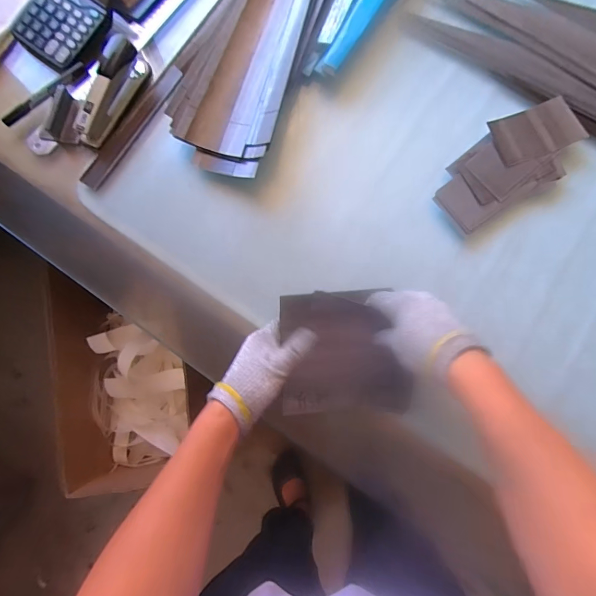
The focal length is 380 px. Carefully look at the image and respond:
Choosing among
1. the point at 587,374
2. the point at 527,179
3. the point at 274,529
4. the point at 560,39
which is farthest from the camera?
the point at 274,529

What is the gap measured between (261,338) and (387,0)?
57.0cm

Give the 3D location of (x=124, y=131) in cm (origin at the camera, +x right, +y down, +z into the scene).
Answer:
(-25.8, -24.8, 56.8)

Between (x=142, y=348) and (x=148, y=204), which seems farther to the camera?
(x=142, y=348)

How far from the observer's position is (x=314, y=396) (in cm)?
45.3

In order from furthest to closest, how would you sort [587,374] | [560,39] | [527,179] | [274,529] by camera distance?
[274,529] > [560,39] > [527,179] > [587,374]

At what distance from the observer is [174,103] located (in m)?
0.545

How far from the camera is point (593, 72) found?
0.566 meters

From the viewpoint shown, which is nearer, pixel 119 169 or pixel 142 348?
pixel 119 169

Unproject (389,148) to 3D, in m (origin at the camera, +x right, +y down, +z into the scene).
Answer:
(0.129, -0.211, 0.539)

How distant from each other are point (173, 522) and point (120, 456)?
70.3 centimetres

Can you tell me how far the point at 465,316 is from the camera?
50.1 cm

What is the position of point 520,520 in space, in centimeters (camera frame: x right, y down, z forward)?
(16.7, 16.7, 28.6)

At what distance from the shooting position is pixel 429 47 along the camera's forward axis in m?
0.583

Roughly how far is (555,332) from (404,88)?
403mm

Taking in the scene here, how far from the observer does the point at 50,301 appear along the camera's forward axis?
0.813 metres

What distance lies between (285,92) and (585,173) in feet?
1.424

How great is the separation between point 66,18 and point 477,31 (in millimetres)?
643

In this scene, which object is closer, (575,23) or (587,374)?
(587,374)

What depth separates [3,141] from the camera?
1.954ft

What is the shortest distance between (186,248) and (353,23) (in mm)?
431

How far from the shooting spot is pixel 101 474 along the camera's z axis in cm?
87.5

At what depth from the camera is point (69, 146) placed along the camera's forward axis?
581mm
